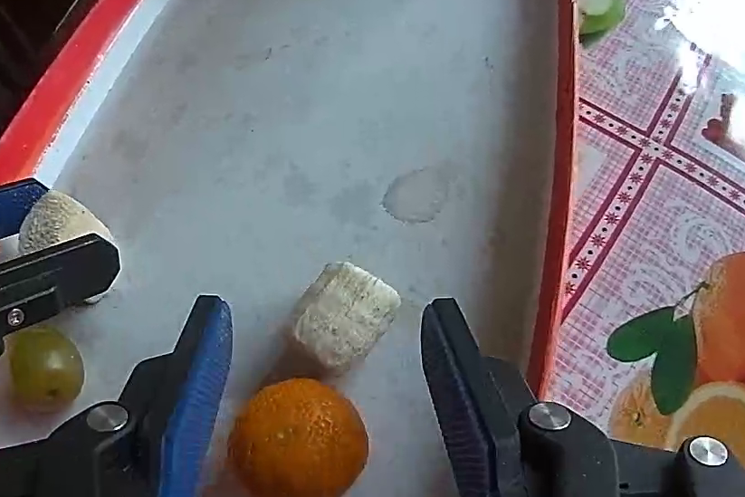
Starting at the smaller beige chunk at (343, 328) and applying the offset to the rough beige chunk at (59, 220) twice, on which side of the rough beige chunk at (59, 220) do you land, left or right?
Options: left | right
left
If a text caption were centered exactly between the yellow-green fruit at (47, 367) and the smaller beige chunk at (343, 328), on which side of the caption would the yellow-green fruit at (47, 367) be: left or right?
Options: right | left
left
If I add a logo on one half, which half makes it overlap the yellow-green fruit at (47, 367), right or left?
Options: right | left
left
